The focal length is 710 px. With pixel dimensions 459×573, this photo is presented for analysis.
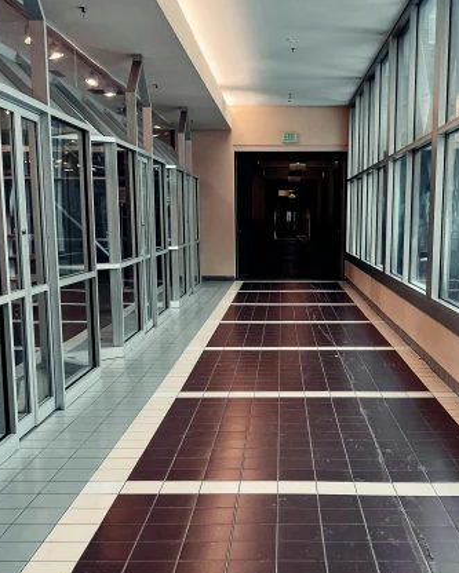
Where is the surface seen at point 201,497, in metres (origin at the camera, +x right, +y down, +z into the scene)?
(-0.14, 1.11, 3.67)

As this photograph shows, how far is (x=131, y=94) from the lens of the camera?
8.25 metres

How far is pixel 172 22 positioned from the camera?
701 centimetres

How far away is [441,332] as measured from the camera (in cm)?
623

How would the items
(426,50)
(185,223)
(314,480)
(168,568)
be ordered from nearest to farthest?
(168,568)
(314,480)
(426,50)
(185,223)

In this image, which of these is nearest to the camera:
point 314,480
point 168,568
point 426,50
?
point 168,568

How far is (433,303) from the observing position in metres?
6.46

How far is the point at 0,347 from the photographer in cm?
438

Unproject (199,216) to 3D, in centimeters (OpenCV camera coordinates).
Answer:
(-63, -145, 1520)

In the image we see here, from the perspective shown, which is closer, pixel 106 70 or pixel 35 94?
pixel 35 94

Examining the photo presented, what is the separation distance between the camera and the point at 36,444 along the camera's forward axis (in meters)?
4.62

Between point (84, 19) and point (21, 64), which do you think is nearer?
point (21, 64)

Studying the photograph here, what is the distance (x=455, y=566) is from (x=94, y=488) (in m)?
1.94

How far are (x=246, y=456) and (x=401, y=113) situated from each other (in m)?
6.12

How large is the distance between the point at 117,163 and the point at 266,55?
163 inches

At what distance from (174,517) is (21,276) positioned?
208cm

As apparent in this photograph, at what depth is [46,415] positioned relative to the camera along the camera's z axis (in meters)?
5.18

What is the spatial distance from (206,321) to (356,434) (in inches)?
212

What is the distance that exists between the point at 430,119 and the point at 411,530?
481cm

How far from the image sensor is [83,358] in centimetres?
652

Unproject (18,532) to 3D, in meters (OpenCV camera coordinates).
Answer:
(-0.99, 1.15, 3.30)

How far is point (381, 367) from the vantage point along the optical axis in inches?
267

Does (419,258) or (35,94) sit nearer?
(35,94)
